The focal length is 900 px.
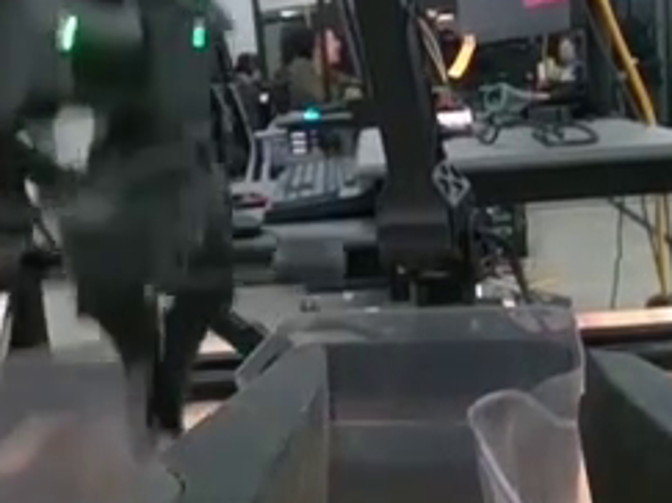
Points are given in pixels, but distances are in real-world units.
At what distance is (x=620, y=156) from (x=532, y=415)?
2.057 ft

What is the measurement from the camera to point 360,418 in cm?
51.5

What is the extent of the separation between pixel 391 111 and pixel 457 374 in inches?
10.05

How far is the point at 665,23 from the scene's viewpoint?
4530mm

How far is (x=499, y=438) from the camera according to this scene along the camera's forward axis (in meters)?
0.484

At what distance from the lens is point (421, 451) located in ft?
1.667

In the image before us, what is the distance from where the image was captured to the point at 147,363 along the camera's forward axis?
1.466 ft

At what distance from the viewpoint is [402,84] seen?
682mm

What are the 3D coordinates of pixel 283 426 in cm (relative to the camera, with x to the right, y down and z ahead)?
(-0.5, 1.6, 8.2)

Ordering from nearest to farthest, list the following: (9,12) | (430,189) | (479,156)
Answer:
(9,12)
(430,189)
(479,156)

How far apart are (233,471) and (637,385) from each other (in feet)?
0.143

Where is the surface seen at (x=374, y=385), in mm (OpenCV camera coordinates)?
(23, 77, 516)

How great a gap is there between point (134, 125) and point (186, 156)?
0.088ft

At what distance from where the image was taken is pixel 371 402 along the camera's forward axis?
1.693 ft

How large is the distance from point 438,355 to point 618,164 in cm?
61.8

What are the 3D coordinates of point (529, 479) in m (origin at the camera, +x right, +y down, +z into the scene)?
(0.106, 0.124, 0.485)

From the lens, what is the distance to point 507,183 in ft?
3.486

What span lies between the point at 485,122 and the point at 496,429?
2.829ft

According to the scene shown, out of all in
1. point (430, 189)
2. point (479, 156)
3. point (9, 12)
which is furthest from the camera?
point (479, 156)

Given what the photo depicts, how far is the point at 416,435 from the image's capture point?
506 millimetres

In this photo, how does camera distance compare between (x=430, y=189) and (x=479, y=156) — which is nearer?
(x=430, y=189)

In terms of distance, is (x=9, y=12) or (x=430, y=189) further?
(x=430, y=189)
